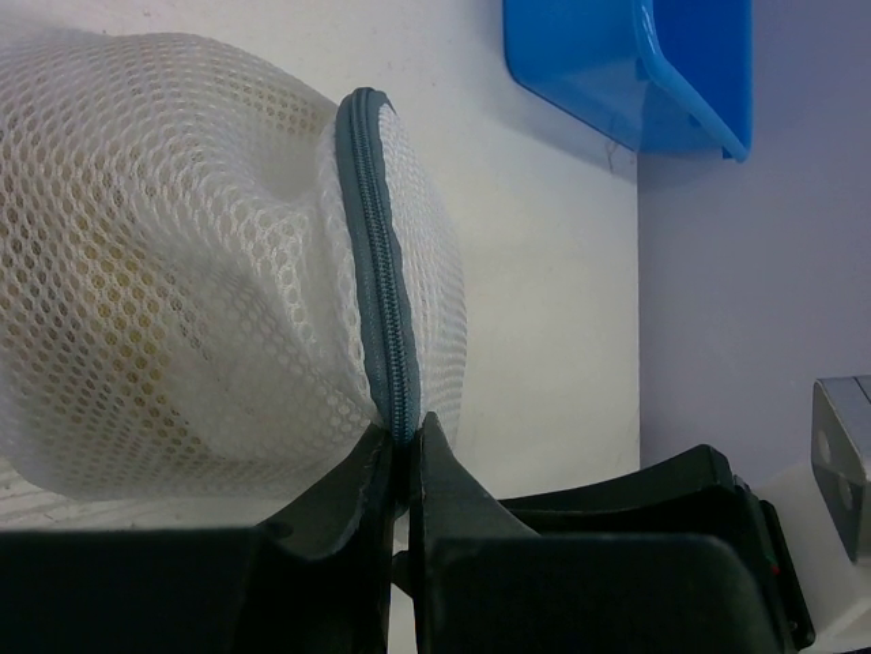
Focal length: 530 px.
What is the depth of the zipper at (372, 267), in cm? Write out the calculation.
Actual size ~ 1.1 cm
Endpoints: (356, 269), (401, 264)
Size in pixels = sqrt((401 - 356)**2 + (269 - 264)**2) = 45 px
Depth = focal length * actual size / size in pixels = 530 * 1.1 / 45 = 13.0 cm
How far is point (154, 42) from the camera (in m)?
0.15
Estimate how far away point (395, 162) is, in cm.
13.7
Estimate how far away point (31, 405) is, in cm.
14.4
